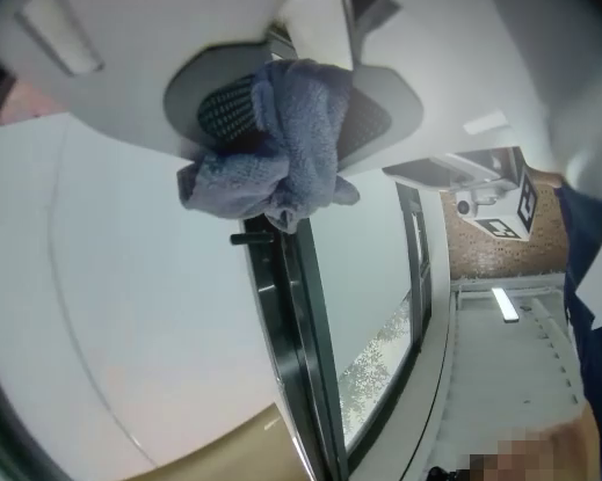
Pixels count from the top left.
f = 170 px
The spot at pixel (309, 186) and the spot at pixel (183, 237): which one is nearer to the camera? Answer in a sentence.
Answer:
For the spot at pixel (309, 186) versus the spot at pixel (183, 237), closer to the camera is the spot at pixel (309, 186).
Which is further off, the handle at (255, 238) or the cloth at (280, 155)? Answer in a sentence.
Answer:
Looking at the handle at (255, 238) and the cloth at (280, 155), the one further back is the handle.
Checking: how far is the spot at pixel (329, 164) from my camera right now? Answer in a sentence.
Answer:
The spot at pixel (329, 164) has a depth from the camera of 9.0 cm.
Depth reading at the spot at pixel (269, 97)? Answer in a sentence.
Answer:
The distance from the camera to the spot at pixel (269, 97) is 8.1 cm.
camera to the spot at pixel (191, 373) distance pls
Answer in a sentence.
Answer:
The z-distance from the camera to the spot at pixel (191, 373) is 28.0 cm.
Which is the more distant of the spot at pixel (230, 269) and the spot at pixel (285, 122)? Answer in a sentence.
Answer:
Depth comparison of the spot at pixel (230, 269) and the spot at pixel (285, 122): the farther is the spot at pixel (230, 269).
